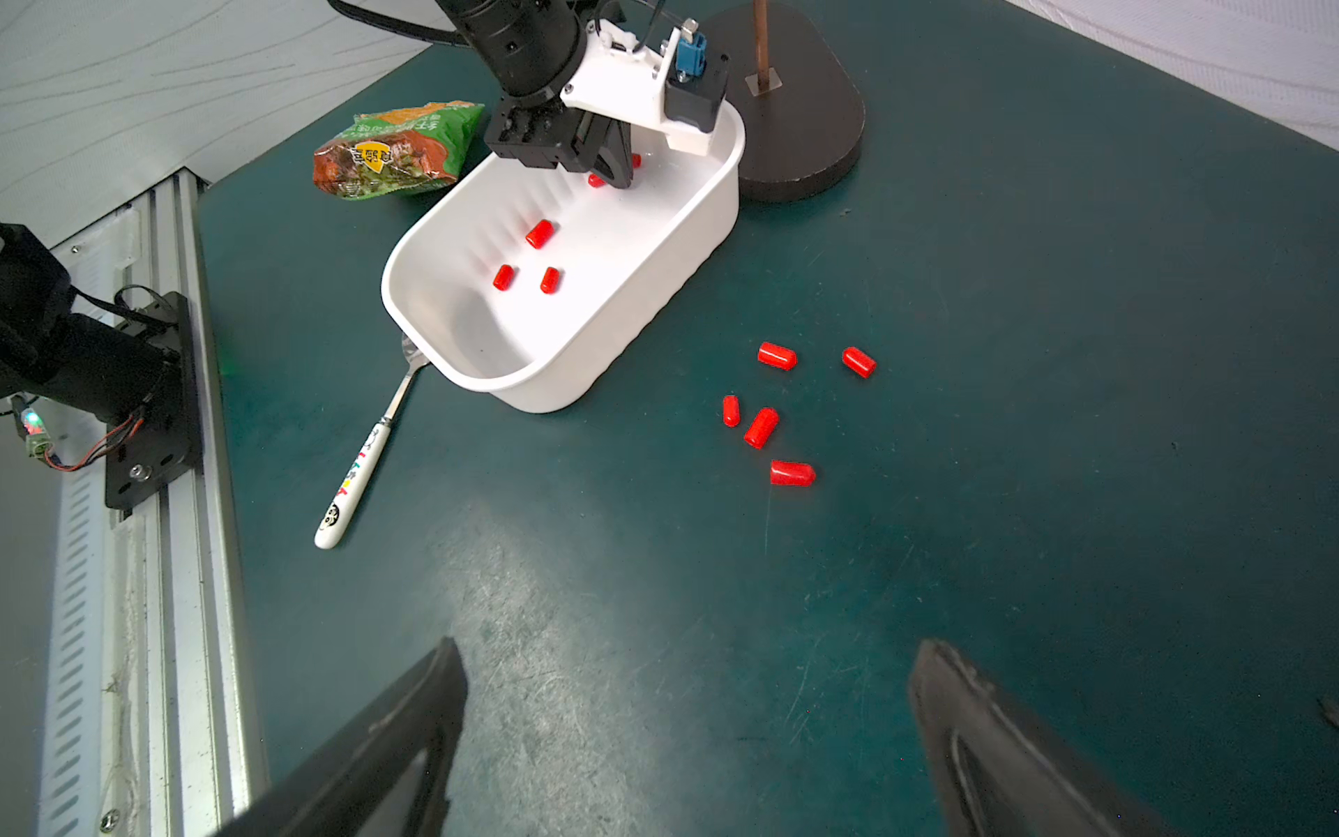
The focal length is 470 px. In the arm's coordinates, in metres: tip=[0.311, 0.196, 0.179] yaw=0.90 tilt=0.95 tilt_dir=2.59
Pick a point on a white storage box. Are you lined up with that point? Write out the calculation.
White storage box: pixel (523, 344)
Spot straight below the gripper: (731, 676)
Offset right in the image ≈ -0.149 m
Offset up in the image ≈ 0.207 m
Image right, in the arm's axes = (cos(yaw), sin(yaw)) = (cos(0.90), sin(0.90)) = (0.622, 0.783)
Image up, in the arm's axes = (-sin(yaw), cos(yaw)) = (-0.783, 0.622)
Move = offset right * image right + offset up * image up = -0.149 * (0.622, 0.783) + 0.207 * (-0.783, 0.622) = (-0.255, 0.012) m
New position = tip + move = (0.311, 0.196) + (-0.255, 0.012) = (0.056, 0.208) m
Distance to move = sqrt((-0.255)^2 + 0.012^2) = 0.255 m
Lined up (within 0.02 m)? 0.255 >= 0.02, so no
